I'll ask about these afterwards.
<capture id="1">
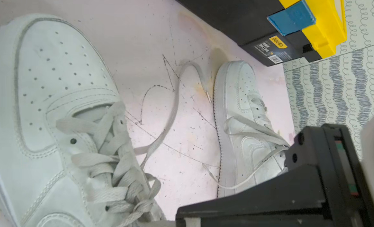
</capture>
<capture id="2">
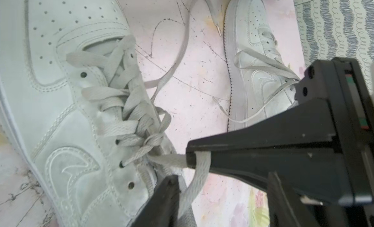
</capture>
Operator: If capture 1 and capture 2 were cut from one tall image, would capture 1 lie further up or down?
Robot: Up.
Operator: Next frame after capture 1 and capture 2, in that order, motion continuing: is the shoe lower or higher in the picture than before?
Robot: Higher.
